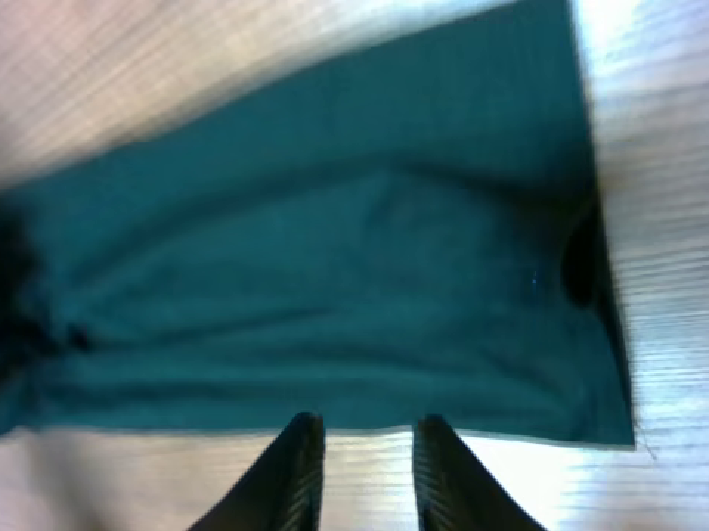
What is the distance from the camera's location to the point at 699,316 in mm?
210

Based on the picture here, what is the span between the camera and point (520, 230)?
22.5 cm

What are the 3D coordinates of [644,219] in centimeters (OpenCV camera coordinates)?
(12.7, -2.0, 20.4)

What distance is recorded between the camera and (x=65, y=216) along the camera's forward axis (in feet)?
1.13

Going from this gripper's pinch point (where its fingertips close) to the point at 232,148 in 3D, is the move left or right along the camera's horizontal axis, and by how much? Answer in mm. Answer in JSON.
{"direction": "left", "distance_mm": 71}

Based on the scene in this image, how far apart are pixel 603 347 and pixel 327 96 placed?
18.1cm

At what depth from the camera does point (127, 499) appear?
47.2 cm

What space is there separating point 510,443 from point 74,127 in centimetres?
33.8

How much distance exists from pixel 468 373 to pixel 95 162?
27.3 cm

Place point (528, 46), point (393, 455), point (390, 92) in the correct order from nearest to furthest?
point (528, 46) < point (390, 92) < point (393, 455)

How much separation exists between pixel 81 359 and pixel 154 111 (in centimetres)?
22.5

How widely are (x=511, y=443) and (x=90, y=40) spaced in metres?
0.34

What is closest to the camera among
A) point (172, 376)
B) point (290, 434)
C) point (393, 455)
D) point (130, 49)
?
point (290, 434)

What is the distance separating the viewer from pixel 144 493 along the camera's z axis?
455 millimetres

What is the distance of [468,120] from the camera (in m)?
0.22

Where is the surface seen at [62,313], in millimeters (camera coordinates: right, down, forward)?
(-234, 39, 389)

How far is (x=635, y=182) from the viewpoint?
0.658 feet

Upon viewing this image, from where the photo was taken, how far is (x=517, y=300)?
0.771 feet

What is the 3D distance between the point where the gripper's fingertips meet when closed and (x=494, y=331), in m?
0.17

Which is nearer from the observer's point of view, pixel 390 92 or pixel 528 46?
pixel 528 46

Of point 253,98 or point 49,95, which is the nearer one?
point 253,98

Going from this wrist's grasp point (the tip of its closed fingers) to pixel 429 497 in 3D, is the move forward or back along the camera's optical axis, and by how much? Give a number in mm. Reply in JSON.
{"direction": "back", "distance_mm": 17}

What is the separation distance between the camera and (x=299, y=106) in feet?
0.81

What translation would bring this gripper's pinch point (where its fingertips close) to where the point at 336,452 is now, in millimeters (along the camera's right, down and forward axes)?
(-15, 95, 238)

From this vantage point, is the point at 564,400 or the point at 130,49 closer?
the point at 564,400

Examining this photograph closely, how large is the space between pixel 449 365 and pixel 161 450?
0.29 metres

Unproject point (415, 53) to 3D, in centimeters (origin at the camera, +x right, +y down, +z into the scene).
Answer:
(2.8, -9.7, 21.7)
